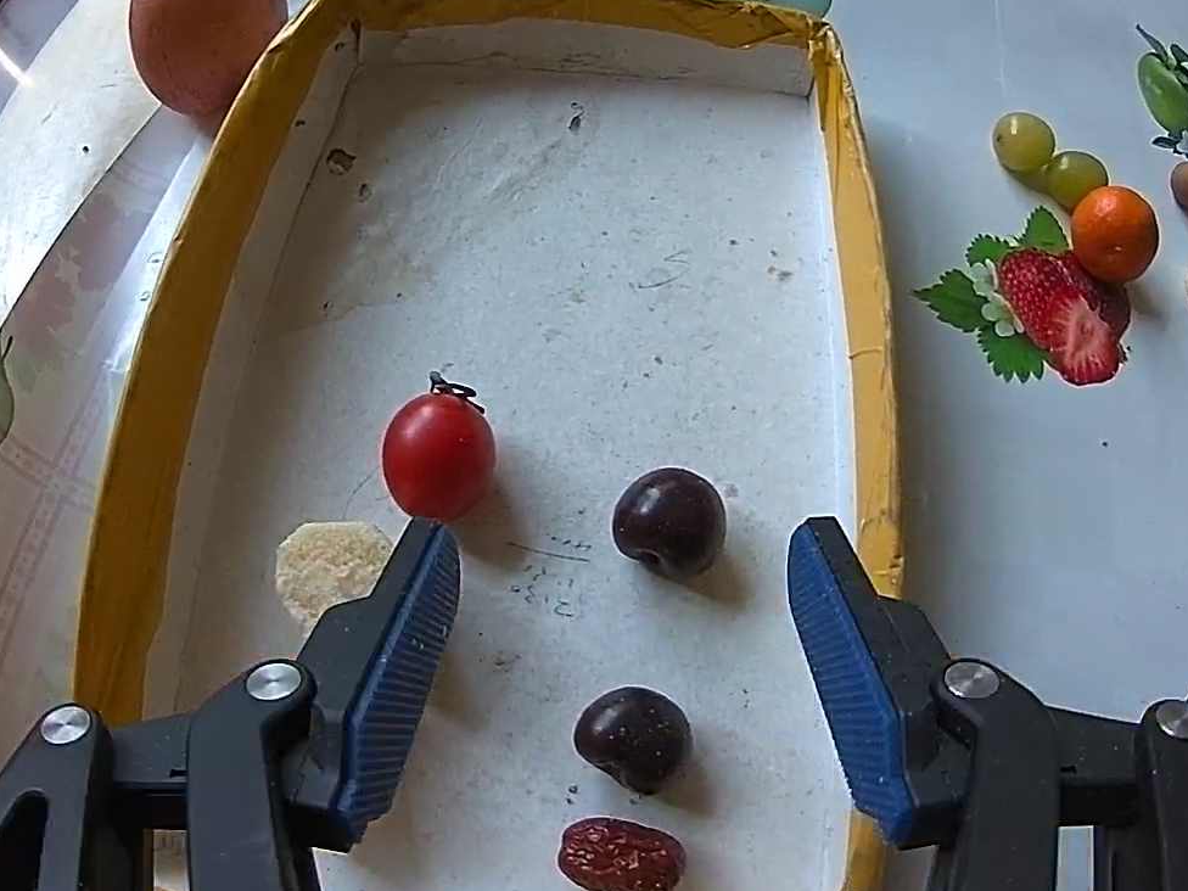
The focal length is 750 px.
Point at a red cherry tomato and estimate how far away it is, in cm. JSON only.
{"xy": [438, 446], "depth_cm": 18.0}
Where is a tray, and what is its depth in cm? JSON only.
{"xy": [600, 199], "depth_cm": 24.8}
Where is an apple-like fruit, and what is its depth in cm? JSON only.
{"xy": [208, 6], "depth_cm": 23.1}
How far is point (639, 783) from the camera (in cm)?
15.2
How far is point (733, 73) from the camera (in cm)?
26.6
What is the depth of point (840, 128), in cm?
23.0
